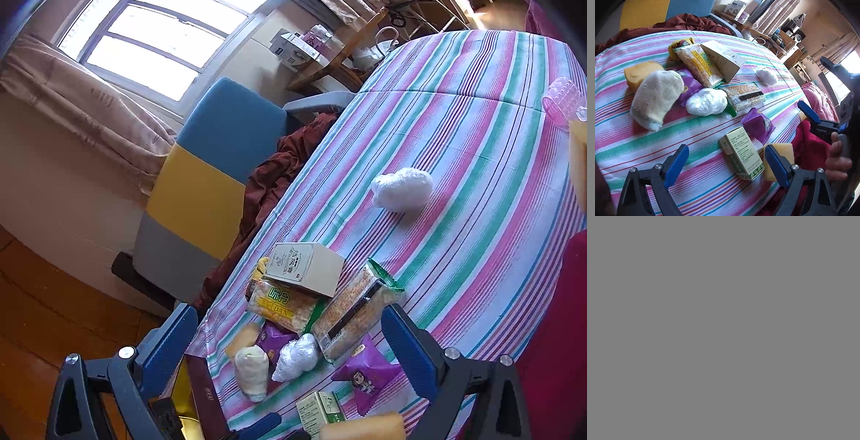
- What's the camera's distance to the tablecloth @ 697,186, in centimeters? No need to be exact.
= 11
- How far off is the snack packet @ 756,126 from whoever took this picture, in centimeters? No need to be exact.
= 17
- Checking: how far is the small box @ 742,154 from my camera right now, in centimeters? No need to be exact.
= 12
